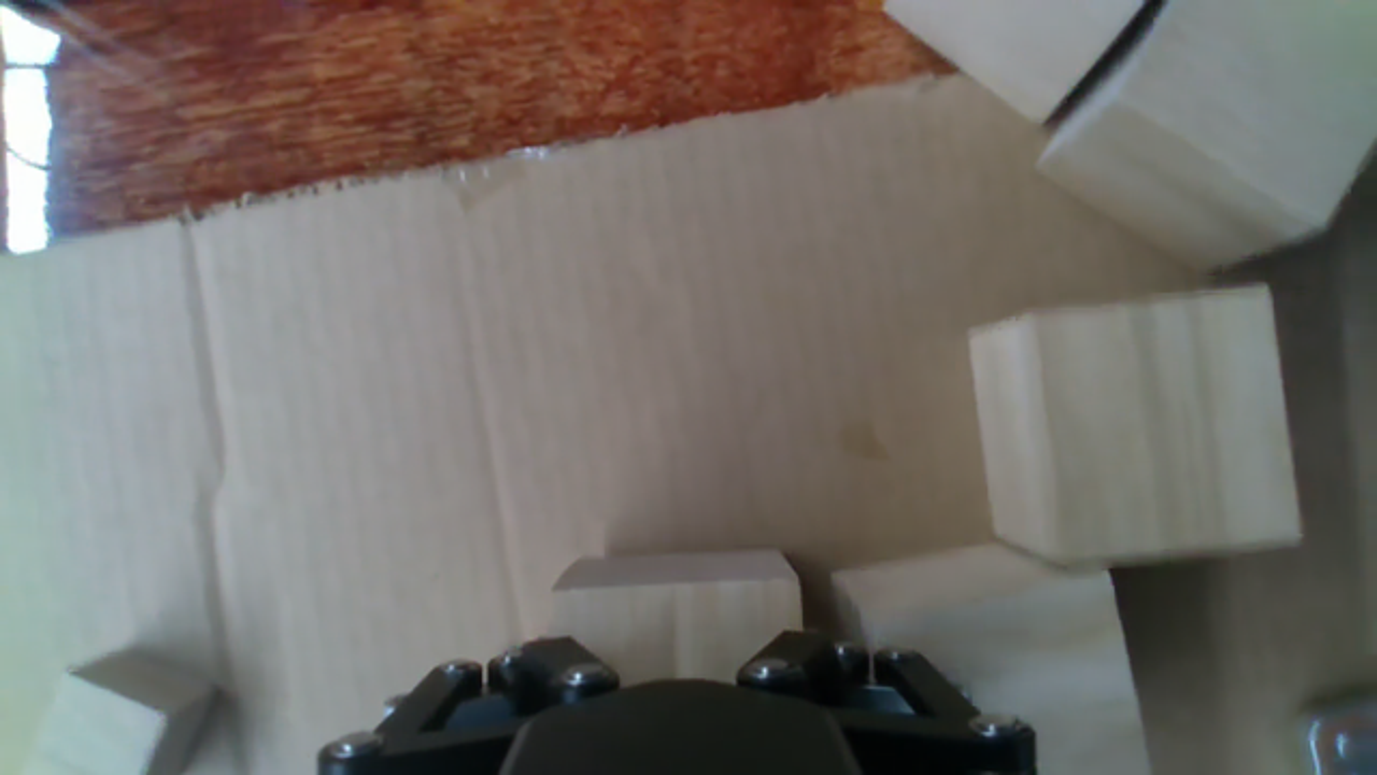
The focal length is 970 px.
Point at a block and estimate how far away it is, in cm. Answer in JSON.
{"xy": [1130, 401], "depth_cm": 23.7}
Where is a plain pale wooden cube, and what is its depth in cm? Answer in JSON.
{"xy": [672, 614], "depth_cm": 21.6}
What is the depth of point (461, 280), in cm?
29.9
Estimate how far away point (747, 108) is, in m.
0.307
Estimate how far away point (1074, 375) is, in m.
0.237
